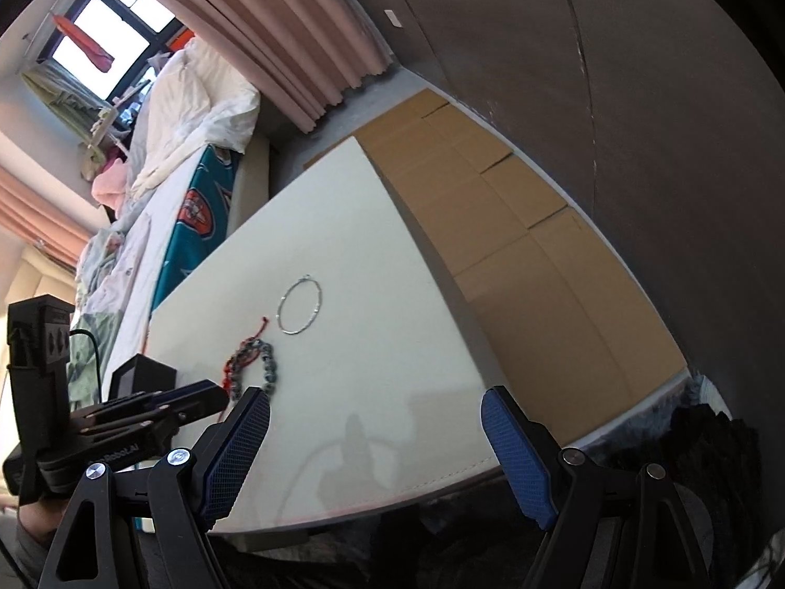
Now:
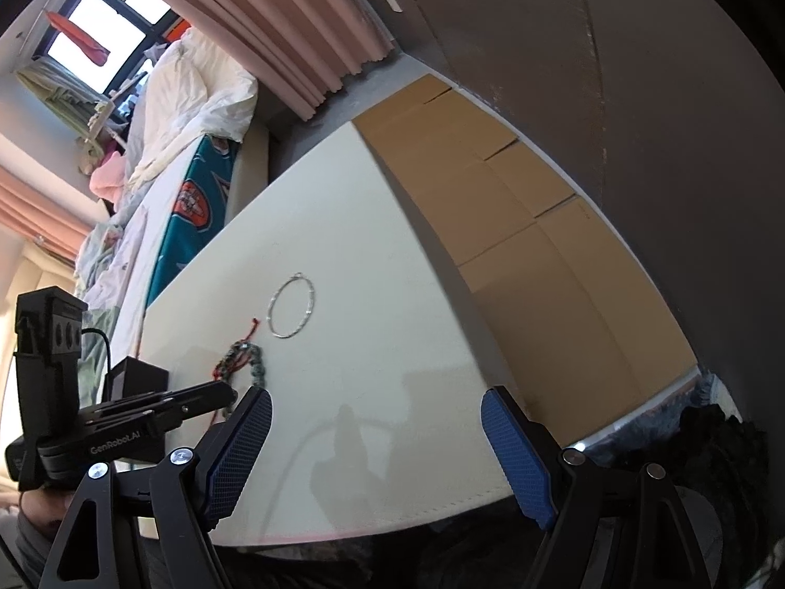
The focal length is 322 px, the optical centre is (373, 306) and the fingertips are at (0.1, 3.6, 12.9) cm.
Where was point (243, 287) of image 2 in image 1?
[250, 291]
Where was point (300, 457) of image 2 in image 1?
[308, 450]
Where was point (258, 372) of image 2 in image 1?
[270, 367]
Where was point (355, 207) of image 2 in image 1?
[361, 218]
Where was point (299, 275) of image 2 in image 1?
[307, 277]
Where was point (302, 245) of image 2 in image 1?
[310, 252]
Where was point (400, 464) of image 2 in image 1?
[404, 456]
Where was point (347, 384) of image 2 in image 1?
[353, 380]
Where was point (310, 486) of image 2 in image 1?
[318, 477]
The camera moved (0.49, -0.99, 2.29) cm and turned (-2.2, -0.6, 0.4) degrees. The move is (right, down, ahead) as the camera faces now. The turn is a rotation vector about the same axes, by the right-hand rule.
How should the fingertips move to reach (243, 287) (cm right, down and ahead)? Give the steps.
Match in image 1: (250, 291)
Lens distortion: too large to triangulate
Estimated depth ≈ 29.9 cm
Right of the camera ≈ -12.8 cm
Down from the camera ≈ -1.9 cm
Offset = (right, down, depth) - fingertips = (-12.8, -1.9, 29.9) - (0.1, 3.6, 12.9) = (-12.9, -5.5, 17.0) cm
Between the fingers? no
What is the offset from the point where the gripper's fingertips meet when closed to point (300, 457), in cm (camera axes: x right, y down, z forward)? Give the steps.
Match in image 1: (308, 450)
Lens distortion: too large to triangulate
Estimated depth ≈ 18.5 cm
Right of the camera ≈ -4.6 cm
Down from the camera ≈ 9.6 cm
Offset = (right, down, depth) - fingertips = (-4.6, 9.6, 18.5) - (0.1, 3.6, 12.9) = (-4.7, 6.0, 5.6) cm
Between the fingers? no
